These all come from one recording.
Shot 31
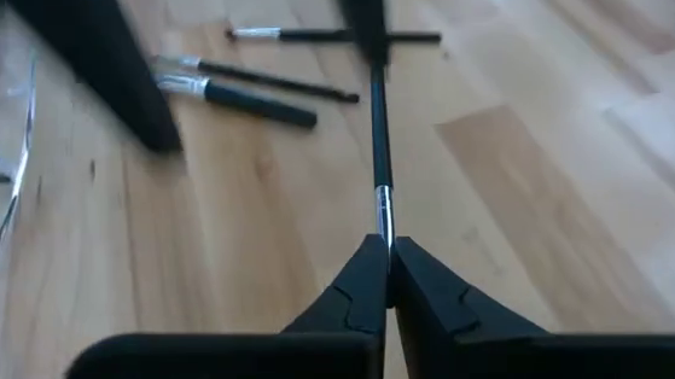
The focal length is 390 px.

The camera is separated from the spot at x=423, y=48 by 0.25 m.
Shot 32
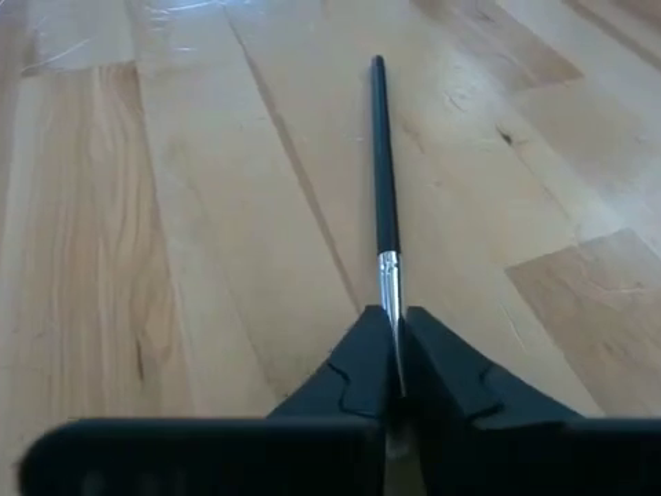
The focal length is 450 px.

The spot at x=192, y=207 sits 0.12 m from the camera.
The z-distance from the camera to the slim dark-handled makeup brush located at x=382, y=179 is 0.12 m.
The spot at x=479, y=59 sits 0.16 m from the camera.
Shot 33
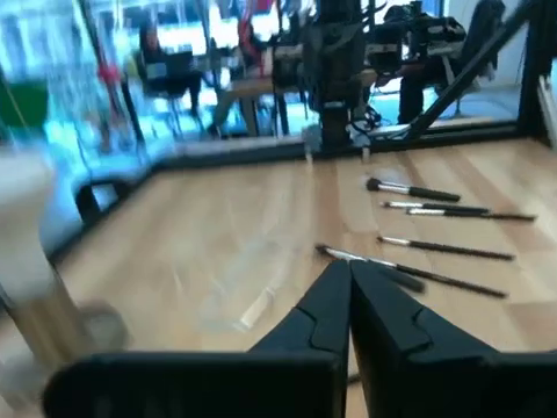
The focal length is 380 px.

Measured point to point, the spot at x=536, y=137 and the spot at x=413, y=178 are 0.28 m apart.
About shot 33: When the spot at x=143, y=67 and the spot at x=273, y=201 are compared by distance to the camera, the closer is the spot at x=273, y=201.
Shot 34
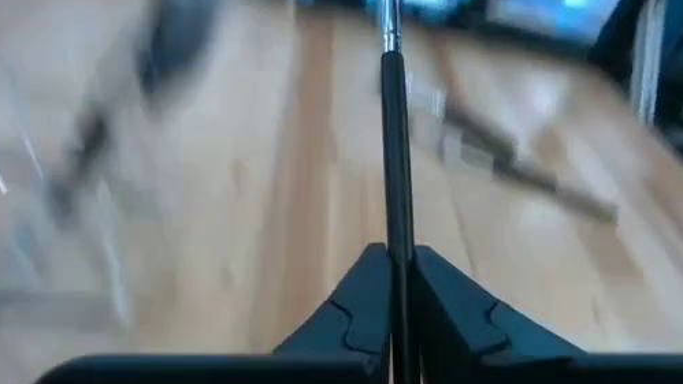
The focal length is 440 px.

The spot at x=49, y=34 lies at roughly 0.34 m from the camera.
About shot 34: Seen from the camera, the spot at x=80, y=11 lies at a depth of 0.38 m.
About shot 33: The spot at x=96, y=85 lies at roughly 3.78 m from the camera.
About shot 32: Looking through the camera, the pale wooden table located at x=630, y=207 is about 0.12 m away.
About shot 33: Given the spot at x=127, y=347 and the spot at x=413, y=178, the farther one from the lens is the spot at x=413, y=178.
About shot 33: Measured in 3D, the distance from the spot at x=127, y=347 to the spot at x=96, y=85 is 4.01 m.
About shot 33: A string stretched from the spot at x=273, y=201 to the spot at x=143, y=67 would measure 3.62 m.
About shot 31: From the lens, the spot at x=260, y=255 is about 0.18 m away.
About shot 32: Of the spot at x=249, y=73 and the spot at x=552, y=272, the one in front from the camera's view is the spot at x=552, y=272.
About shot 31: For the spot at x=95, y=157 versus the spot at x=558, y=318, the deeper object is the spot at x=95, y=157.
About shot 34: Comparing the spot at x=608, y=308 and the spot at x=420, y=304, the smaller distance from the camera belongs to the spot at x=420, y=304.
